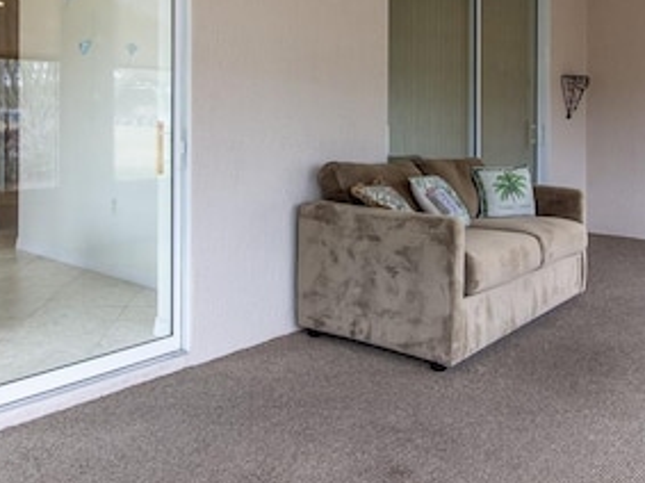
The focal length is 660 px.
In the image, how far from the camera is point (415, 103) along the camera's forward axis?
14.8 ft

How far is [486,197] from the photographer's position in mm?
4227

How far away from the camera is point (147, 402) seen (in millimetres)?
2731

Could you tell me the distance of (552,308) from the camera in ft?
13.0

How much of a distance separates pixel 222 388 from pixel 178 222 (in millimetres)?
751

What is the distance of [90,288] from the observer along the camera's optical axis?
342cm

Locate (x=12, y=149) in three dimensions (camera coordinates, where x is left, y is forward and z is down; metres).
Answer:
(1.35, 2.80, -0.41)

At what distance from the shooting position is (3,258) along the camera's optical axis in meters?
2.80

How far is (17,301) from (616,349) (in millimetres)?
2867

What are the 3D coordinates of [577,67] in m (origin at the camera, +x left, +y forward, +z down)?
(-2.46, 6.29, -1.71)

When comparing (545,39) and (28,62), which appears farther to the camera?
(545,39)

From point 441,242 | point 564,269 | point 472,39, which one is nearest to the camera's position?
point 441,242

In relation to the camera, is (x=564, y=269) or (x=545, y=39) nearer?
(x=564, y=269)

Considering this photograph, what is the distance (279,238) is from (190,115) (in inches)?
33.1

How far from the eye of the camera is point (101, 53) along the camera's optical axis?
10.7ft

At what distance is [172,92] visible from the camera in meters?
2.95

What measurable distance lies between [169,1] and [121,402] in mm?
1743

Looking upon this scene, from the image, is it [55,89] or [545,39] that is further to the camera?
[545,39]

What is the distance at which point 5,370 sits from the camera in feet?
8.61

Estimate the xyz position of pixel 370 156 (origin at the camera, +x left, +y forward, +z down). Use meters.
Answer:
(-0.29, 4.01, -0.54)

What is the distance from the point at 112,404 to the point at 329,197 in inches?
58.8

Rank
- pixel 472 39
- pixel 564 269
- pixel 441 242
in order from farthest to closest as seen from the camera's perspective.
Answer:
pixel 472 39
pixel 564 269
pixel 441 242

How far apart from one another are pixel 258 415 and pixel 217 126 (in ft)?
4.26
